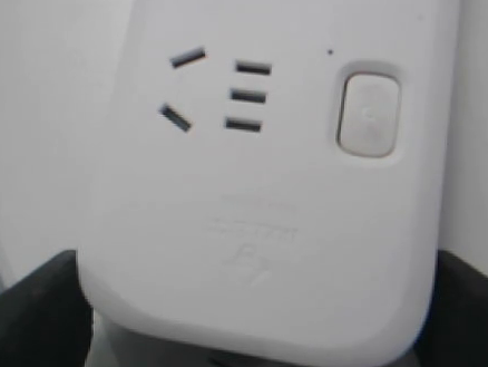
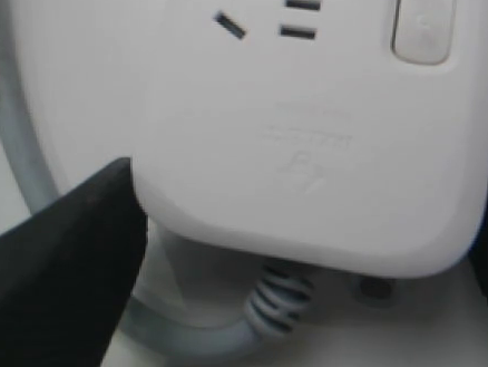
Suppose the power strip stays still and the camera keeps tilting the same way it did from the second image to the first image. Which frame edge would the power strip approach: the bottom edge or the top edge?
the bottom edge
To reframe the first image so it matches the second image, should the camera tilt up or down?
down
